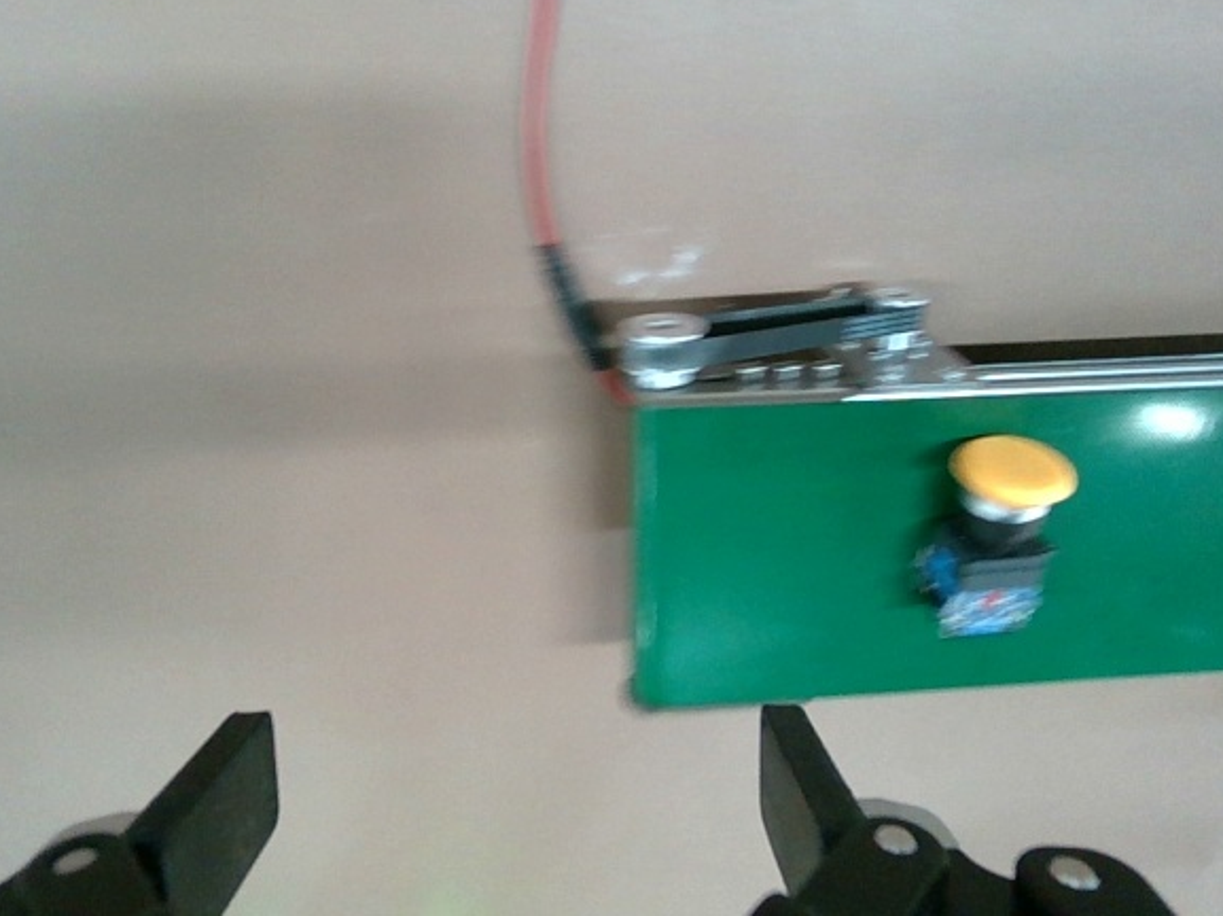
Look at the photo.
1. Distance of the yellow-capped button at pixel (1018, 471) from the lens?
31.0 centimeters or so.
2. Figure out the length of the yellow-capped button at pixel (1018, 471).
About 4.8 centimeters, I think.
